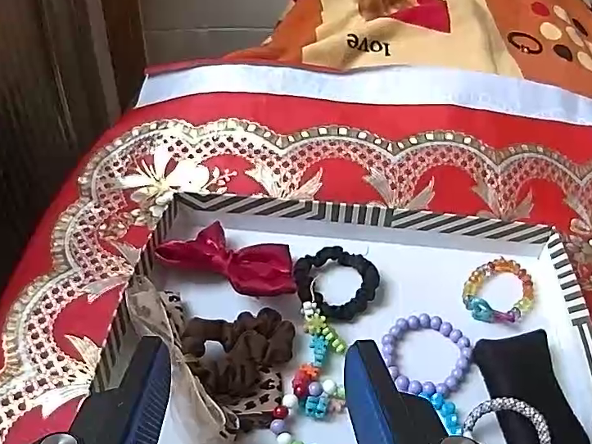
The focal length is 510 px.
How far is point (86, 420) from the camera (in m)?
0.088
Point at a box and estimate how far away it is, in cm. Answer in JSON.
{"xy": [422, 254], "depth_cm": 40.5}
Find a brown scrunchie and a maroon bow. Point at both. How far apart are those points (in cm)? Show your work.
Brown scrunchie: pixel (259, 342), depth: about 32.0 cm
Maroon bow: pixel (259, 269), depth: about 36.9 cm
Difference in the image plane: about 4.4 cm
Depth difference = 36.9 - 32.0 = 4.9 cm
Total distance = sqrt(difference in the image plane^2 + depth difference^2) = sqrt(4.4^2 + 4.9^2) = 6.6 cm
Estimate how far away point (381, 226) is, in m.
0.408
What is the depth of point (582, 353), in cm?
30.2
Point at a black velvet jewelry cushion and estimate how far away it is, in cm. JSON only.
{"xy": [513, 364], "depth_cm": 29.2}
